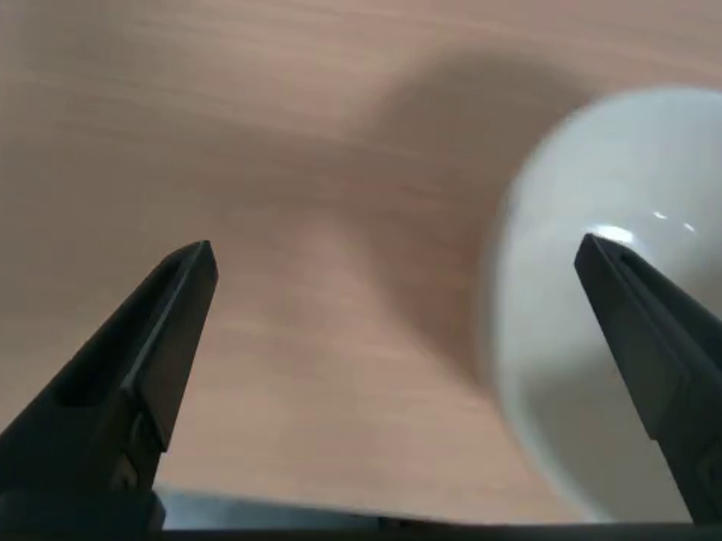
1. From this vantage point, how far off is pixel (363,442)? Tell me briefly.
Roughly 0.199 m.
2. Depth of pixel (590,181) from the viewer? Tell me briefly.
About 0.188 m.
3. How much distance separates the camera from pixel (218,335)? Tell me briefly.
Roughly 0.201 m from the viewpoint.
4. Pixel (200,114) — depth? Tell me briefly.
Estimated at 0.211 m.
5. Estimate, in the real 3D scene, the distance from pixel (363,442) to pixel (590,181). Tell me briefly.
It's about 0.137 m.
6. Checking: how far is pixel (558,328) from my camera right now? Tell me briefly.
The depth is 0.199 m.
